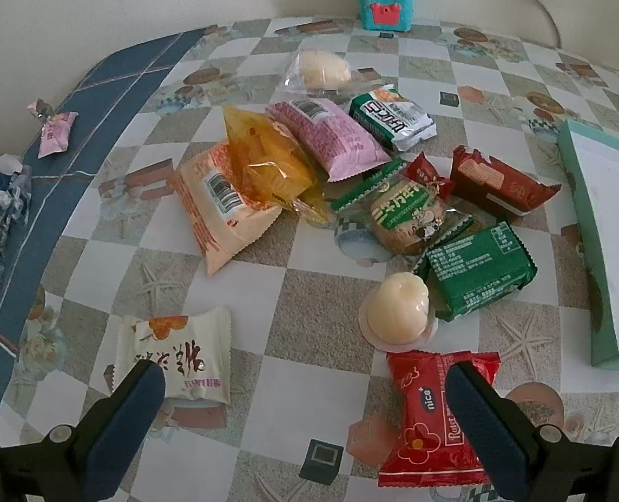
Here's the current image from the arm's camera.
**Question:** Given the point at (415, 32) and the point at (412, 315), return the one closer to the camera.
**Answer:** point at (412, 315)

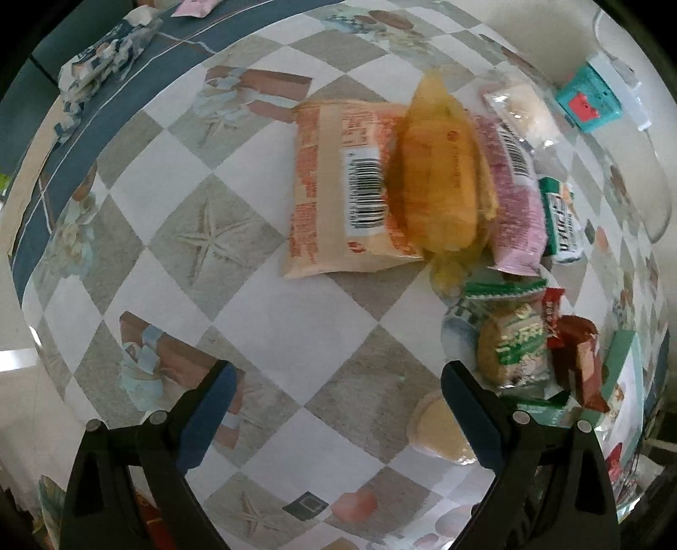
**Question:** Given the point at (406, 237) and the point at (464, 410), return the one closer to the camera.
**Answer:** point at (464, 410)

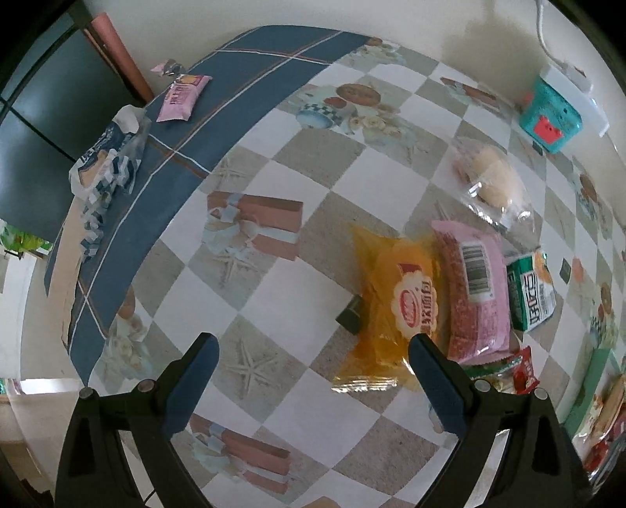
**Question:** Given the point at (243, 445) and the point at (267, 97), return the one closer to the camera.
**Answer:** point at (243, 445)

